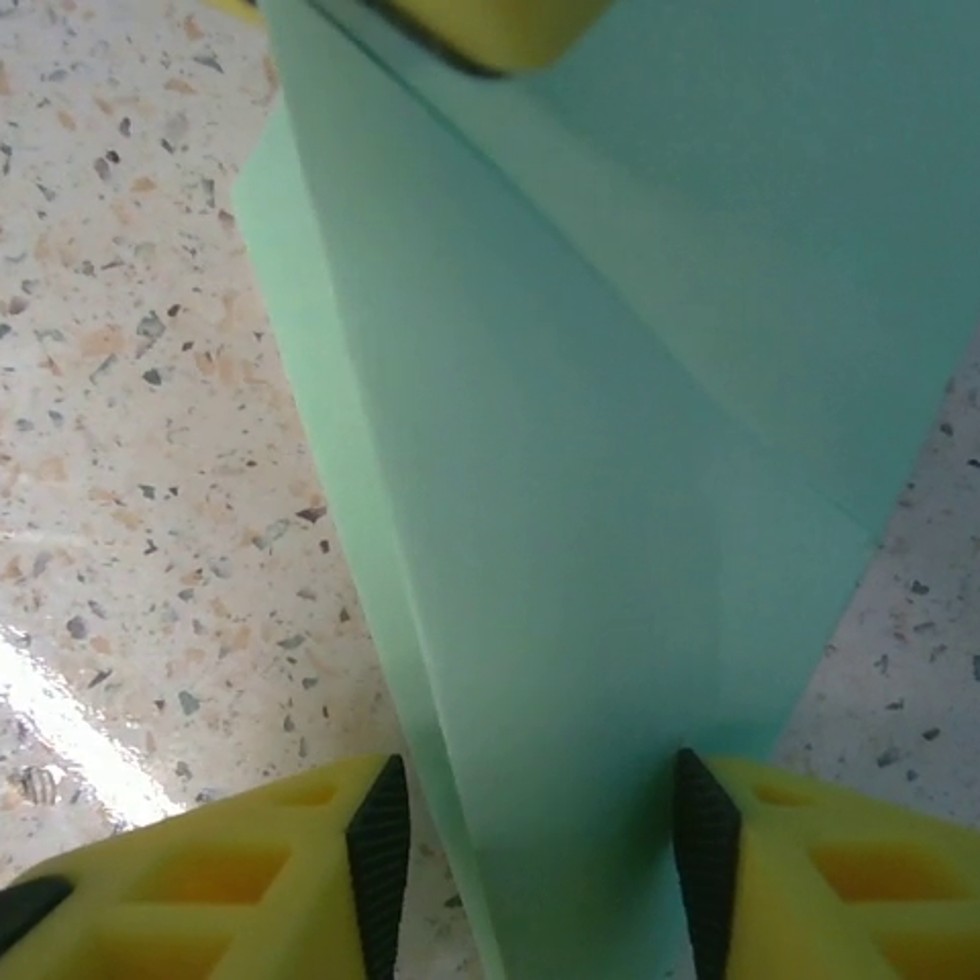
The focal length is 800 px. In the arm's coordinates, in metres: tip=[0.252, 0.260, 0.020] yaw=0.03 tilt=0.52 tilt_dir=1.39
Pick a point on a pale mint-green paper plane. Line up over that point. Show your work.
Pale mint-green paper plane: pixel (625, 311)
Where the gripper would land: (540, 786)
Gap right in the image ≈ 0.012 m
Gap up in the image ≈ 0.059 m
Image right, in the arm's axes = (cos(yaw), sin(yaw)) = (cos(0.03), sin(0.03)) = (1.000, 0.030)
Image up, in the arm's axes = (-sin(yaw), cos(yaw)) = (-0.030, 1.000)
Move = gap right × image right + gap up × image up = 0.012 × (1.000, 0.030) + 0.059 × (-0.030, 1.000) = (0.010, 0.059) m
Target = tip + move = (0.252, 0.260) + (0.010, 0.059) = (0.262, 0.319) m
Distance to move = √(0.010² + 0.059²) = 0.060 m
Lined up to begin with (within 0.02 m)? 0.060 ≥ 0.02, so no
